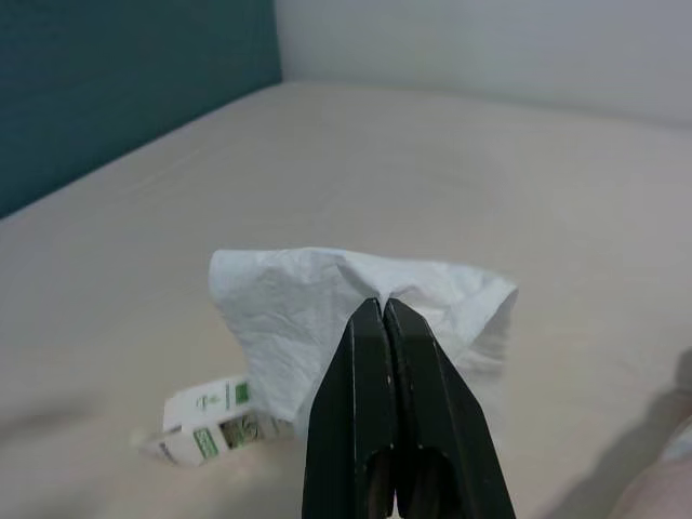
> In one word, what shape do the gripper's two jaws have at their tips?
Pointed
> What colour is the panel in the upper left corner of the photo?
The panel is dark teal.
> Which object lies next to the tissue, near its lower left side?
A small printed packet
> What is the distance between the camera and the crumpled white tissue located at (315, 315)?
12.9 cm
